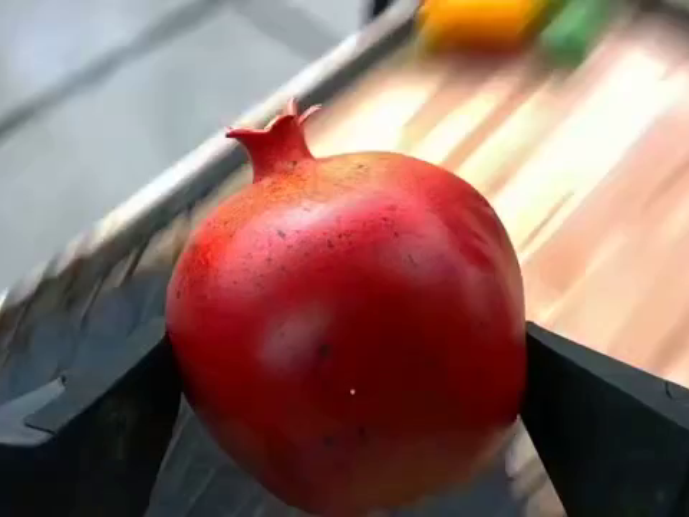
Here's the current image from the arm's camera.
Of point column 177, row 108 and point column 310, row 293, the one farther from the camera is point column 177, row 108.
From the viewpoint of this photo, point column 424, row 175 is 88 millimeters away.
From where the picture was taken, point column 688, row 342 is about 368 millimeters away.
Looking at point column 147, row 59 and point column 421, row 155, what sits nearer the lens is point column 421, row 155.
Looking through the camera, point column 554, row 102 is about 487 millimeters away.
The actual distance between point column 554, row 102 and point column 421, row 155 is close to 162 millimeters.
